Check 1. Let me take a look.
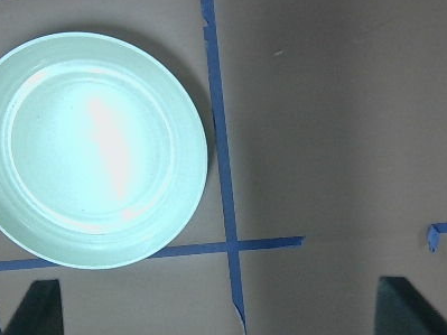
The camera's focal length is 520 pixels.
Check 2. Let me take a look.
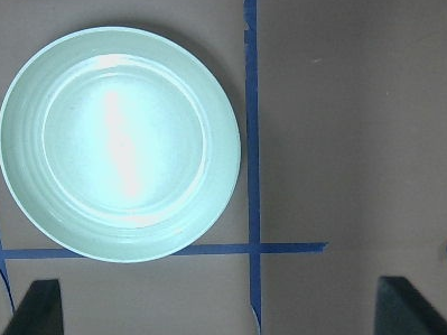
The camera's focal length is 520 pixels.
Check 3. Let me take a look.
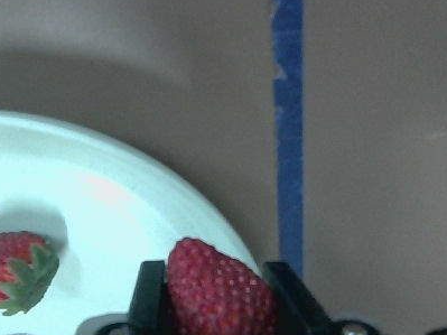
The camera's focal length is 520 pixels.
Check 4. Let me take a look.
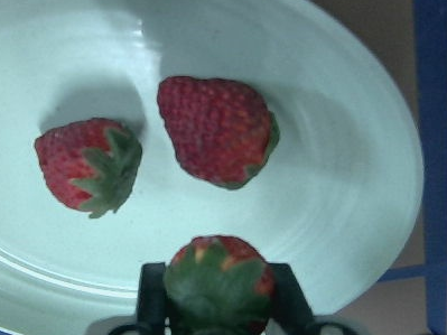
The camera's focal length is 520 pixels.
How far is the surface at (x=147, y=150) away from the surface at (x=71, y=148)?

About 0.032 m apart.

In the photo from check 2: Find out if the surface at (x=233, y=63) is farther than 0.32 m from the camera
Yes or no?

Yes

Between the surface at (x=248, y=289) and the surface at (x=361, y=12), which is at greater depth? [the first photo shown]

The surface at (x=248, y=289) is deeper.

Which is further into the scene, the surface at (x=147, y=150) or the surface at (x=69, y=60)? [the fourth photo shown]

The surface at (x=147, y=150), it's more distant.

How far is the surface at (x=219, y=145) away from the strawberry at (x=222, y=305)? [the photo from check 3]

Just about 0.075 m.

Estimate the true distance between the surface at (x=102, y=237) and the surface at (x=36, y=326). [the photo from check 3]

0.069 m or so.

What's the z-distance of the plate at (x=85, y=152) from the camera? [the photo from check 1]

About 0.425 m.

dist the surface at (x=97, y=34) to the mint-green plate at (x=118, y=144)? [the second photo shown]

They're about 0.092 m apart.

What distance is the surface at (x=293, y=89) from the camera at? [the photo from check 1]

I'd estimate 0.418 m.

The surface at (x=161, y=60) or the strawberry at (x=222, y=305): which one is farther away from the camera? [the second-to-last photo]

Looks like the surface at (x=161, y=60).

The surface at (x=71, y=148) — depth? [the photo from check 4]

About 0.153 m from the camera.

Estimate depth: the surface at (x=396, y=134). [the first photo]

0.432 m or so.

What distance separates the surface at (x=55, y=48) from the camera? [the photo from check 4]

Roughly 0.146 m.

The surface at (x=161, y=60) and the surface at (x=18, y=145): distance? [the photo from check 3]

I get 0.056 m.

